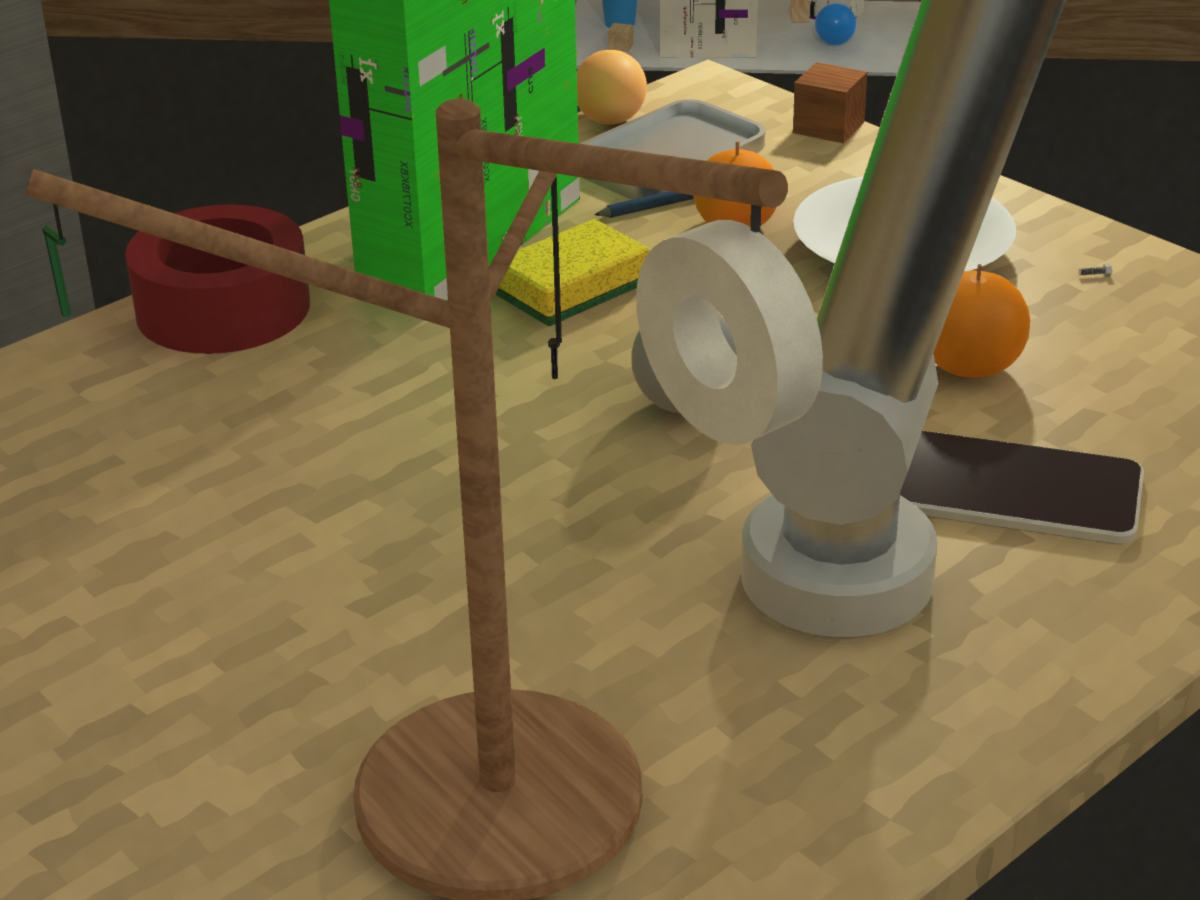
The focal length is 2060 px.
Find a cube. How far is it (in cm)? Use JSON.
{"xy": [829, 102], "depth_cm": 155.3}
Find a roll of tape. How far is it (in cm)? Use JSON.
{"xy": [216, 298], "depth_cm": 130.2}
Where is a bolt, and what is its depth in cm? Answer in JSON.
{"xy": [1097, 270], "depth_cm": 138.6}
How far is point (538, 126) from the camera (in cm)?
141.3
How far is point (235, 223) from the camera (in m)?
1.38
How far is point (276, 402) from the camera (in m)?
1.27
